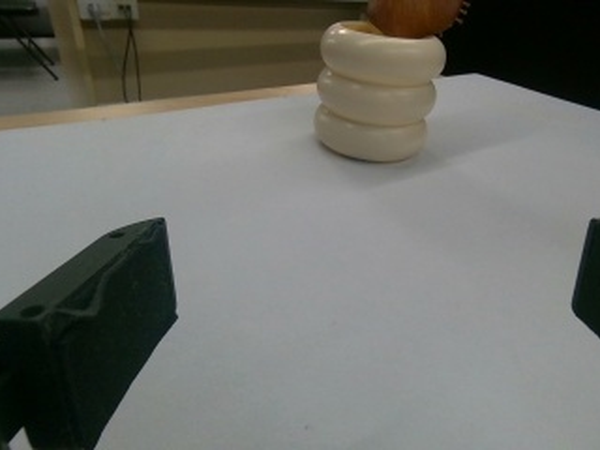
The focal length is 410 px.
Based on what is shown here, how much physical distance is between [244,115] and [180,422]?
33.7 cm

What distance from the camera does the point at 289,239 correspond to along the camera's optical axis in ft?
0.829

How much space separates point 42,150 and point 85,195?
0.088 m

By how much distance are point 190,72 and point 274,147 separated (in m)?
1.354

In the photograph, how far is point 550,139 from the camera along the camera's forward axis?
1.434ft

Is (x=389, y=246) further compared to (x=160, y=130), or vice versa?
(x=160, y=130)

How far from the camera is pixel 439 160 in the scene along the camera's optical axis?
36.9cm

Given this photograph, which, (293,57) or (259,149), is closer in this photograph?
(259,149)

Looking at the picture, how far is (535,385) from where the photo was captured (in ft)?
0.559

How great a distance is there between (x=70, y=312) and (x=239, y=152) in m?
0.301

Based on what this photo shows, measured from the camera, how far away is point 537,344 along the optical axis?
7.48 inches

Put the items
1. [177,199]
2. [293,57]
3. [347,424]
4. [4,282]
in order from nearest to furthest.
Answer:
1. [347,424]
2. [4,282]
3. [177,199]
4. [293,57]

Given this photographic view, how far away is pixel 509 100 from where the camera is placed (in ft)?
1.819

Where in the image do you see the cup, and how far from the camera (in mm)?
(375, 89), 315 mm

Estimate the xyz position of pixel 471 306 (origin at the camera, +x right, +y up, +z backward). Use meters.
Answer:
(0.092, -0.044, -0.211)

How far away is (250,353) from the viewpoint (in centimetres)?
18.0

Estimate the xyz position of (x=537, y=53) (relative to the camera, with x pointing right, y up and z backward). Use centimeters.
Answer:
(46.9, 33.9, -76.6)

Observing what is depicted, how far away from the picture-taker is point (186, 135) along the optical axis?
374 mm
